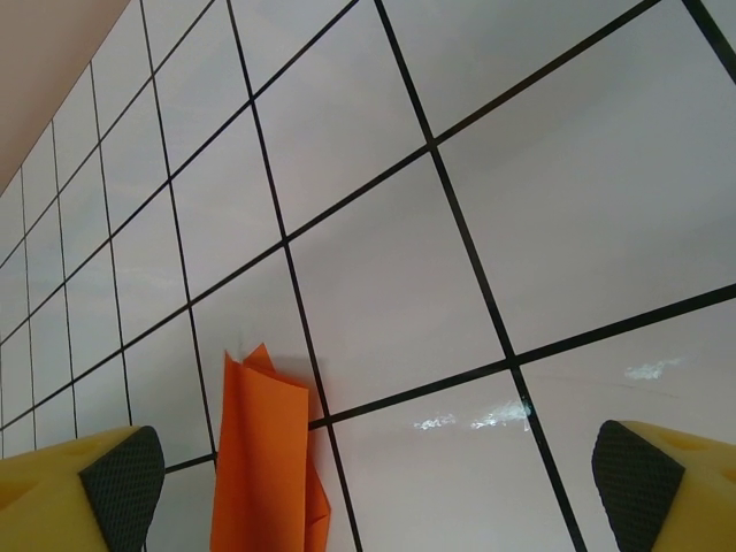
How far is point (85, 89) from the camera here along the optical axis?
1.466 ft

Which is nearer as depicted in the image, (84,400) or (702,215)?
(702,215)

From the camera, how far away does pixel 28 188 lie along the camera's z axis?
0.531 m

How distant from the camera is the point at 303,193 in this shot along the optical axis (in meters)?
0.250

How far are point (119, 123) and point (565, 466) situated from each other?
425 millimetres

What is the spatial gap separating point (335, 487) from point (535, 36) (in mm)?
218

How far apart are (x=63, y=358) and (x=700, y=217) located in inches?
19.76

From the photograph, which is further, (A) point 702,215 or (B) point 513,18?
(B) point 513,18

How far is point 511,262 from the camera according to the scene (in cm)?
17.7

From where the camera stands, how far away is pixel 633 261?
0.152m

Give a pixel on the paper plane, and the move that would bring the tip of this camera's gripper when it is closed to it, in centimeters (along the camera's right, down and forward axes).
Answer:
(259,460), offset (-6.1, 6.3, 15.1)

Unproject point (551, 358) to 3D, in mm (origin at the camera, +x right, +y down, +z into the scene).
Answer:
(67, 28, 165)

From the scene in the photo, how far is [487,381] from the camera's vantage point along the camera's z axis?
17.9 centimetres

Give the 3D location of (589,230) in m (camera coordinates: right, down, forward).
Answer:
(0.079, -0.018, 0.161)

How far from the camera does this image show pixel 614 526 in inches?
3.41

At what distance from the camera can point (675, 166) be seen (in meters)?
0.147

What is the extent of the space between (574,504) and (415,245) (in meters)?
0.116

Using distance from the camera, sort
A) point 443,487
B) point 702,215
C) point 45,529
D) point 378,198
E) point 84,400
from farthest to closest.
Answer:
point 84,400 → point 378,198 → point 443,487 → point 702,215 → point 45,529
